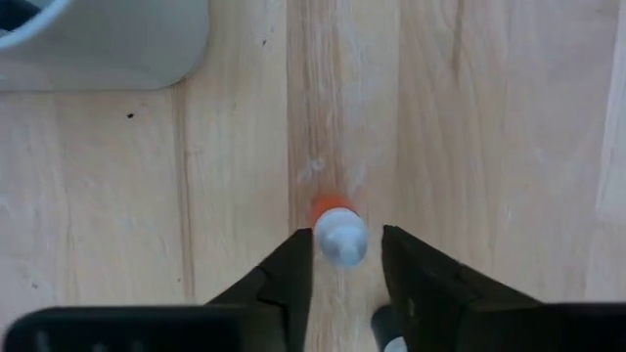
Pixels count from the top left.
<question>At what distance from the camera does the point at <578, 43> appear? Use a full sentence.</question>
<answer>The photo places the point at <578, 43> at a depth of 13.8 cm.</answer>
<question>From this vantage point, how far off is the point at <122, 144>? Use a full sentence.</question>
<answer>Judging by eye, the point at <122, 144> is 13.4 cm from the camera.</answer>
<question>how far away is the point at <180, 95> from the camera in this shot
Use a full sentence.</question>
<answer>The photo places the point at <180, 95> at a depth of 13.3 cm.</answer>
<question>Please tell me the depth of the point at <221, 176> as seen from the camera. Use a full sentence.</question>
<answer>From the lens, the point at <221, 176> is about 13.8 cm away.</answer>
